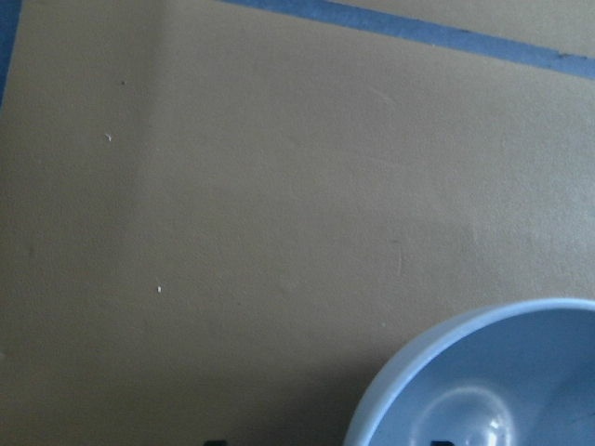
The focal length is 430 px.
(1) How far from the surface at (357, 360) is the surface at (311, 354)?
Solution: about 1.9 cm
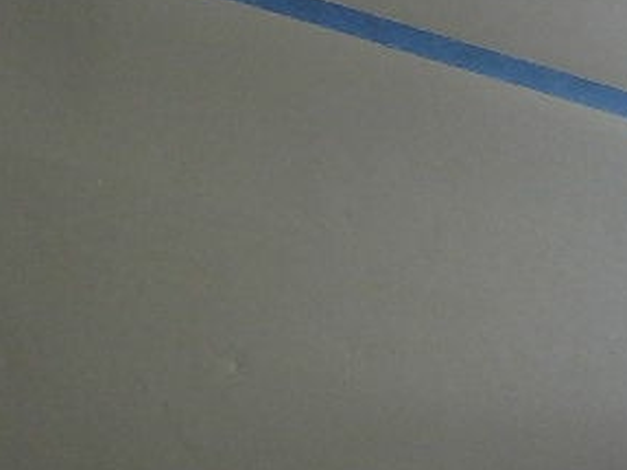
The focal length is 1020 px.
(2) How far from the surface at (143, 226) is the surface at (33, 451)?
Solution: about 8.9 cm
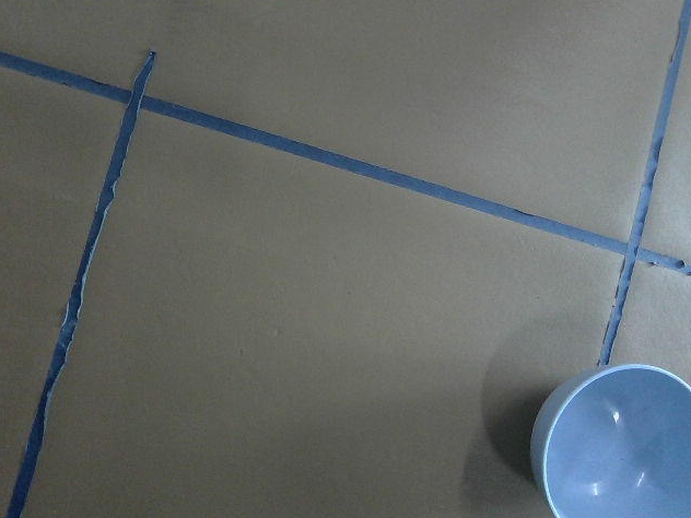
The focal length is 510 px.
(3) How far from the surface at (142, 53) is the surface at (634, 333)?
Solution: about 43.5 cm
